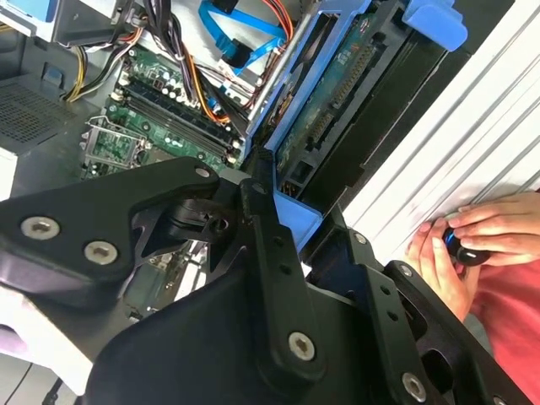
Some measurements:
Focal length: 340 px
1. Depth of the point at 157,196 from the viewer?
0.089 meters, roughly.
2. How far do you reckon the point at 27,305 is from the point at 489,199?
It's about 0.533 meters.
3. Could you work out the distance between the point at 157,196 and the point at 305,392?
Close to 0.058 meters.
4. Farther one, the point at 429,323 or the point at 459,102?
I'd go with the point at 459,102.
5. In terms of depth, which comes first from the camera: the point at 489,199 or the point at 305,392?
Closer: the point at 305,392
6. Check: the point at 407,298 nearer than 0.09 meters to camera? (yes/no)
No
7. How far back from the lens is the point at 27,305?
The depth is 0.061 meters.
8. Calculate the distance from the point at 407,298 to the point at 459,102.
I'd say 0.373 meters.
